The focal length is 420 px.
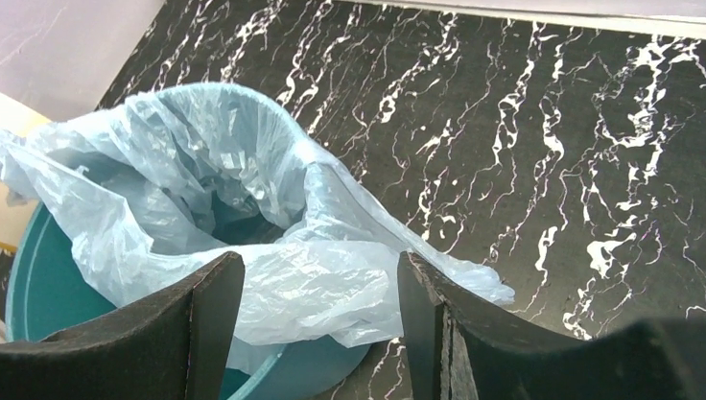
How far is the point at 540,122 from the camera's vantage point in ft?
1.691

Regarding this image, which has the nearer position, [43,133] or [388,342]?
[43,133]

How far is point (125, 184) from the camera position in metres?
0.322

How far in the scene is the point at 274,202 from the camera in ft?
1.067

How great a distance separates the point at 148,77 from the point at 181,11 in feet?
0.514

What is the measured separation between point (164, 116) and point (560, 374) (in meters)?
0.327

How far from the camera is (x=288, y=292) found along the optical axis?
171 millimetres

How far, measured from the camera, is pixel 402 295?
0.139 m

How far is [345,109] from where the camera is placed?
608 mm

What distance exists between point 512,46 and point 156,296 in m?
0.586

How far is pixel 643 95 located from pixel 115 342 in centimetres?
58.5

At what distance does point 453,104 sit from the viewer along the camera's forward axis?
1.839 feet

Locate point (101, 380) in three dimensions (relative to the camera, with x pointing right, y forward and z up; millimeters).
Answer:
(-37, 58, -26)

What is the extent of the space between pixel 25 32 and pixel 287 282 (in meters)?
0.821

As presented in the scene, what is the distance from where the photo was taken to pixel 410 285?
12.4 cm

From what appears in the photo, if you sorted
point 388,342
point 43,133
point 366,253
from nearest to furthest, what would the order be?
point 366,253 → point 43,133 → point 388,342

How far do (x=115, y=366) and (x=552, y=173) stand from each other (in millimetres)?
505

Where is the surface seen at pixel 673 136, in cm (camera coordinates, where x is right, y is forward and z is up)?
(35.1, 46.4, 6.9)

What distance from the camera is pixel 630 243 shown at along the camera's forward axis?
0.435 metres

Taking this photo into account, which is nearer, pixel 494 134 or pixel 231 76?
pixel 494 134

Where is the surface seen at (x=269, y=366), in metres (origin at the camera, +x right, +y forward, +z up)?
(-0.043, 0.210, -0.086)

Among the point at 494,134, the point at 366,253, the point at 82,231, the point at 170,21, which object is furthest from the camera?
the point at 170,21

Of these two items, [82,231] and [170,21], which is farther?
[170,21]
